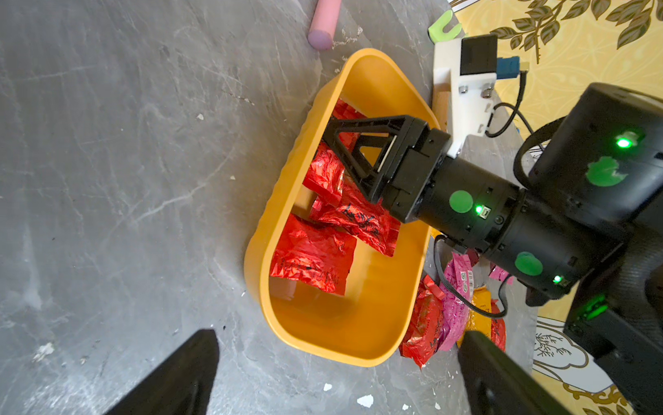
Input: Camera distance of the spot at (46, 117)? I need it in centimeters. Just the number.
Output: 16.0
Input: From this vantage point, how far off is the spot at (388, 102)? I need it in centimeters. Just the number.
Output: 29.9
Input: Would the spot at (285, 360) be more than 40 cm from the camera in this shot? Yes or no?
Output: no
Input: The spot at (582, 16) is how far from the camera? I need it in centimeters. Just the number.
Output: 43.8
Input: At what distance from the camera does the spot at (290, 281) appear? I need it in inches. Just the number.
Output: 10.1
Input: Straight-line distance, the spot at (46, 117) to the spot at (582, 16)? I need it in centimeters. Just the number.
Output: 70.0
